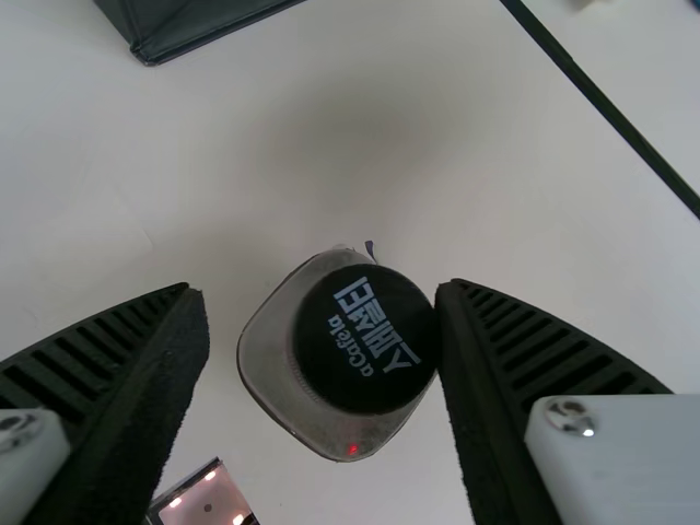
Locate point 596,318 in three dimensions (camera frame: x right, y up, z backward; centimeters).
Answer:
(16.6, -4.2, -28.5)

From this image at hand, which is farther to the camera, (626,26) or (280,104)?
(626,26)

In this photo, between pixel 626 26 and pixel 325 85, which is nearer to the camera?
pixel 325 85

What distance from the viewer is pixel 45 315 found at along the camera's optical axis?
0.239 m

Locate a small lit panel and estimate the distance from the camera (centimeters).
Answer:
[209, 505], 22.7 centimeters

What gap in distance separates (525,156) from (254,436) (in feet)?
0.856

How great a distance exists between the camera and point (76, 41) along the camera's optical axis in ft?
0.937

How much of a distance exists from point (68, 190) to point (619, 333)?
0.367 metres

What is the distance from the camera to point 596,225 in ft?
0.995

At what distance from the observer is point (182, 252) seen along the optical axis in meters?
0.259

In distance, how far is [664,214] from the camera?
1.029 ft

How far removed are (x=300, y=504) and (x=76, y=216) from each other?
0.700 feet

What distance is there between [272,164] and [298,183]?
21 millimetres

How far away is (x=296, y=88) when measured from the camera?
0.978ft

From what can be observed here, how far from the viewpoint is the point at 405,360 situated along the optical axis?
110mm

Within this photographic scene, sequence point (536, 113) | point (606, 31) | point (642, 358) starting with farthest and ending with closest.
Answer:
point (606, 31) > point (536, 113) > point (642, 358)

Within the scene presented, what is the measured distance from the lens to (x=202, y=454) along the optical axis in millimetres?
233

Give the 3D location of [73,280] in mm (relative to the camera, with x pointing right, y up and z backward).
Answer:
(-161, -14, -246)
